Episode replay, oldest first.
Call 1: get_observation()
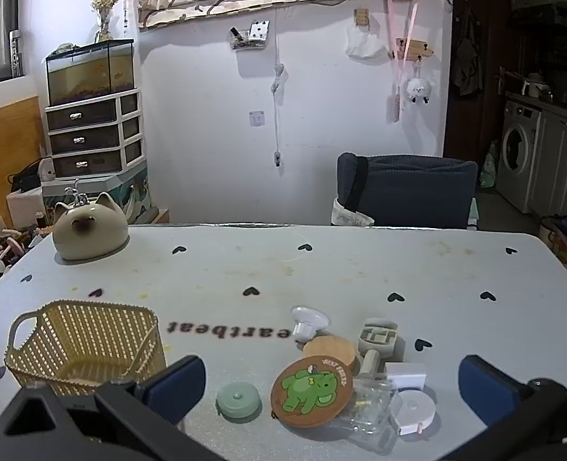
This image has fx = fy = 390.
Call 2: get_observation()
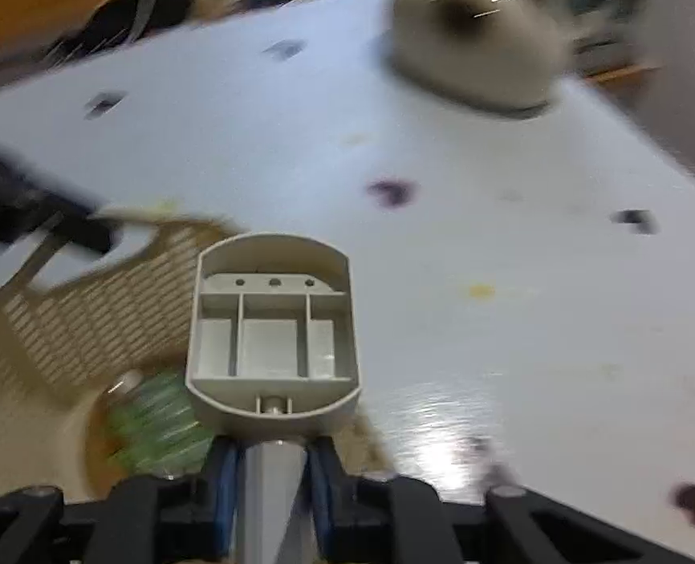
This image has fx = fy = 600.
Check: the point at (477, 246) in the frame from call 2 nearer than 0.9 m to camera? yes
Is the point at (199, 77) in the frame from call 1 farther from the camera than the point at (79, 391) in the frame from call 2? yes
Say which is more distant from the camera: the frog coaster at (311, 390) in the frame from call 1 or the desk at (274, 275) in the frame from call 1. desk
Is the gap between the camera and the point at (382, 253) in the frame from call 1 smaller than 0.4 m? no
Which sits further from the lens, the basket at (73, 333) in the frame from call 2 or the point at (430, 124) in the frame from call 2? point at (430, 124) in the frame from call 2
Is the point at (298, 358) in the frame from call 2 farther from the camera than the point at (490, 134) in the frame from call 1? no
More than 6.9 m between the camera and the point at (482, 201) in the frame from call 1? no
